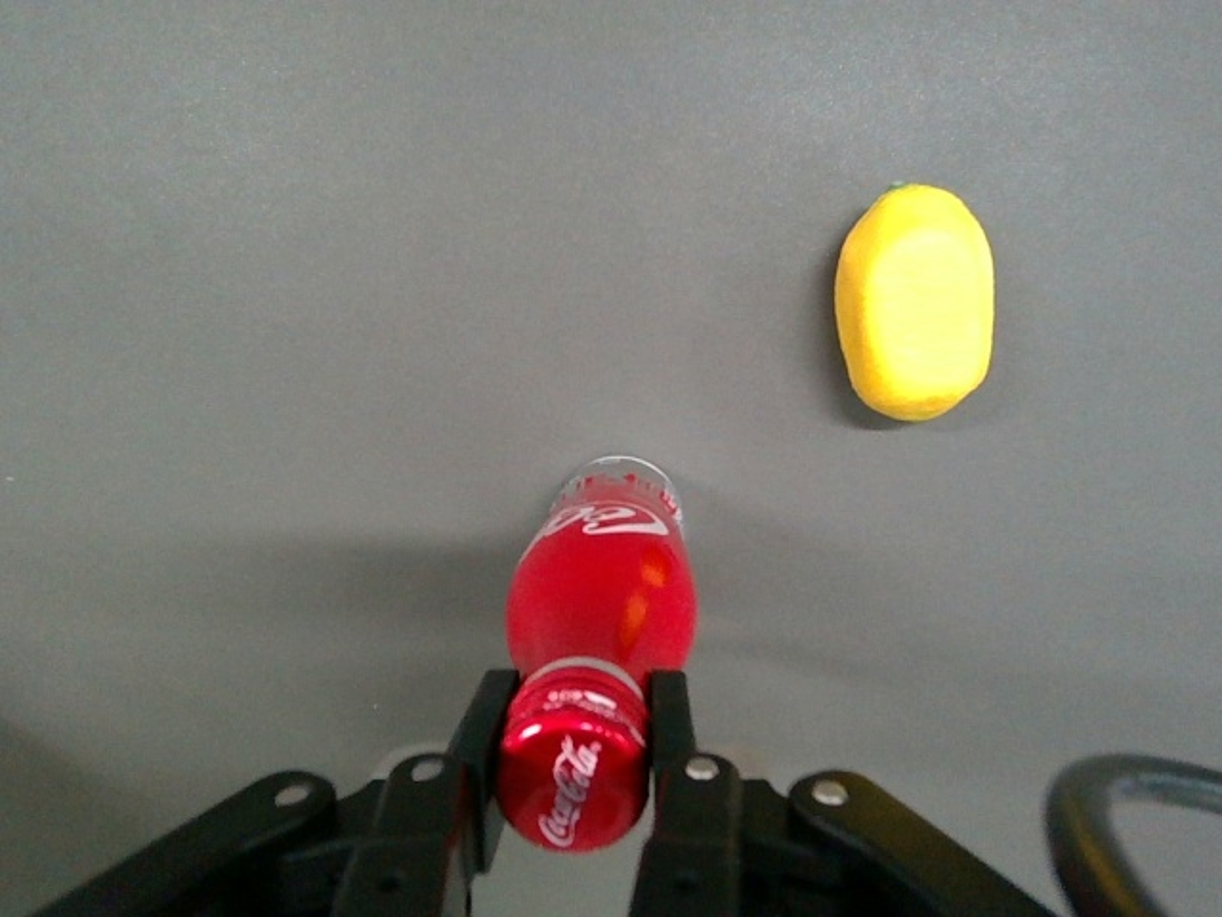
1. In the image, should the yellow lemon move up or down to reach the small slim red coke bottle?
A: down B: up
A
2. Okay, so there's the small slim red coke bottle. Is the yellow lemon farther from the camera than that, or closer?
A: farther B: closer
A
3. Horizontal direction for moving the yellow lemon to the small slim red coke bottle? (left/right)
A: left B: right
A
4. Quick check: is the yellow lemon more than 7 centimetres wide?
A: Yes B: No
B
